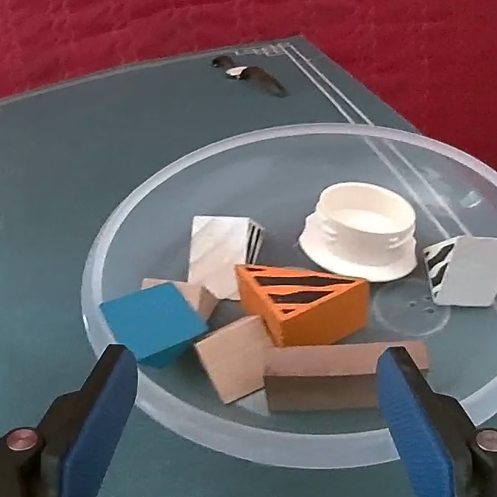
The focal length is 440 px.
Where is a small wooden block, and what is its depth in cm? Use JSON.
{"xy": [234, 355], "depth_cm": 17.8}
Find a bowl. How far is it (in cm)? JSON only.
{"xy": [270, 175], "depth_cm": 28.8}
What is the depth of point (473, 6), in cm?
64.6
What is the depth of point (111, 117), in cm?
45.6
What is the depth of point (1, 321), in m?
0.223
